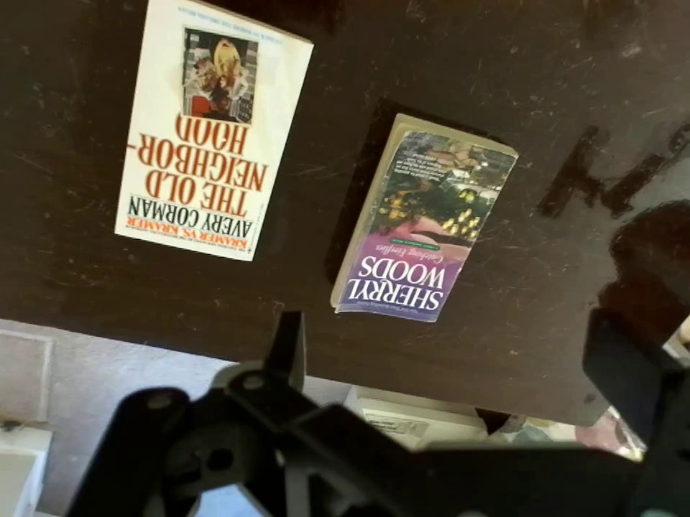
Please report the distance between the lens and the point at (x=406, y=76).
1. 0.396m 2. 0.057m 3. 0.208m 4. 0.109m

1

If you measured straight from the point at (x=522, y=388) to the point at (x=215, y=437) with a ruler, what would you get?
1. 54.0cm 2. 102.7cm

1

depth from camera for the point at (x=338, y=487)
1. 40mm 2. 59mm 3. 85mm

3

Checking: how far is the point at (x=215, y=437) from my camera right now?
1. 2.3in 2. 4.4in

2

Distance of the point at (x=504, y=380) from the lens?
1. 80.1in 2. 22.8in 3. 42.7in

2

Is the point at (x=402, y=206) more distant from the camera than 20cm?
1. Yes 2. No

1

